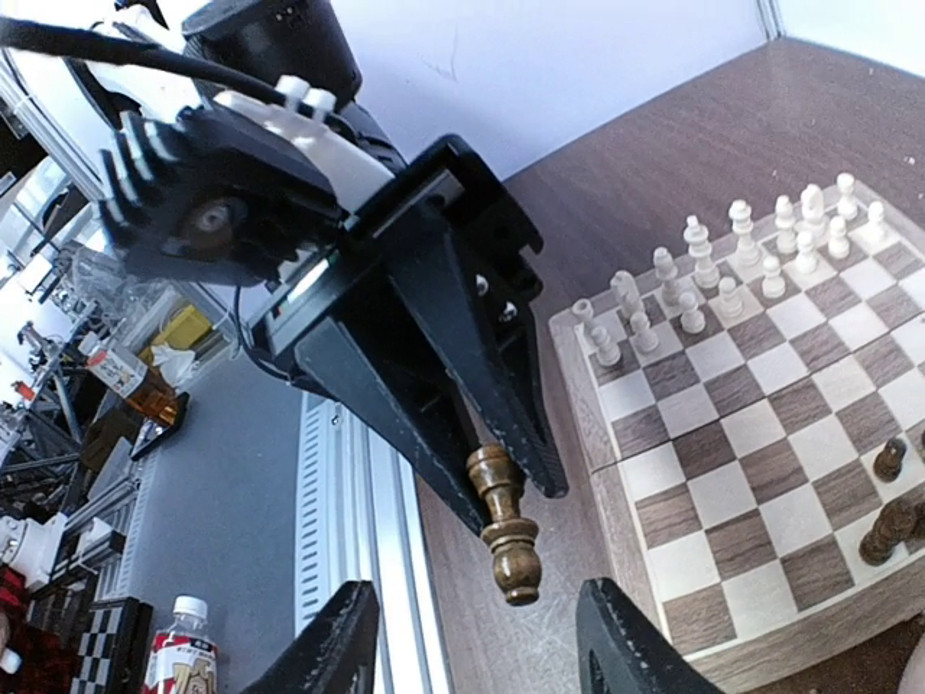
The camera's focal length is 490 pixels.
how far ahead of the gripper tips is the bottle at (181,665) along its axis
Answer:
9.7 cm
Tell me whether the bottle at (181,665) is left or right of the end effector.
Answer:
left
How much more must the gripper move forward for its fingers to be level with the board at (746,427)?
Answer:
13.8 cm
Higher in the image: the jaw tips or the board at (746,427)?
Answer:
the board at (746,427)
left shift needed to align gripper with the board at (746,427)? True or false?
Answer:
false
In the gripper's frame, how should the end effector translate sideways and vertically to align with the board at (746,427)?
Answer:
15.0 cm right; 5.1 cm down
